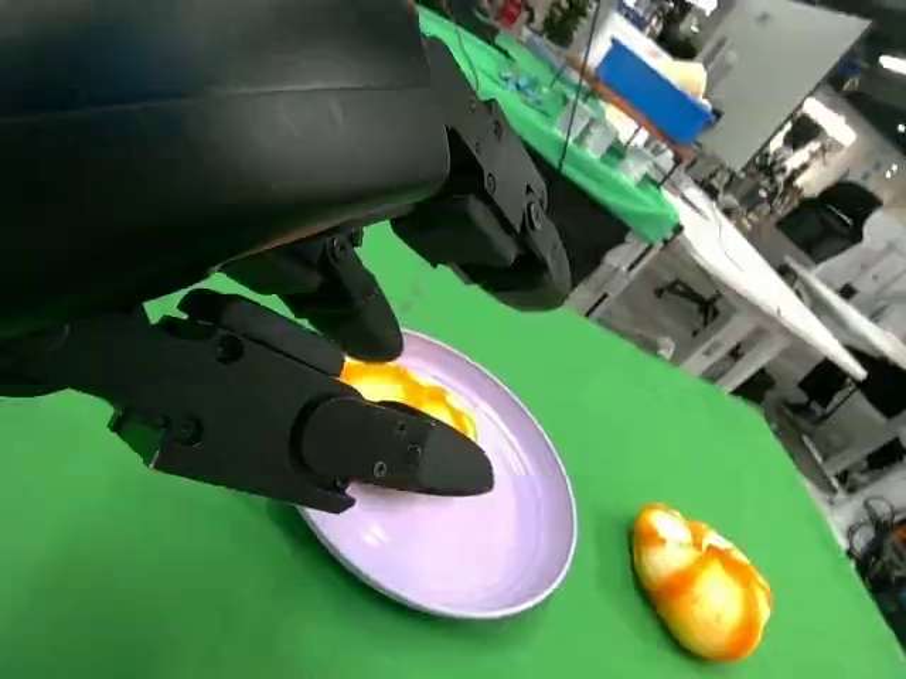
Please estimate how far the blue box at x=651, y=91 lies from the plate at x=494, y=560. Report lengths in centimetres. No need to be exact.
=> approx. 99 cm
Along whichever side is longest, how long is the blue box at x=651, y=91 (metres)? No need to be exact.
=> approx. 0.23 m
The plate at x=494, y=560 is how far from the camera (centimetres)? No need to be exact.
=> approx. 31 cm
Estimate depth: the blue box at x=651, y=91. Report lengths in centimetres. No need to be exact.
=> approx. 103 cm
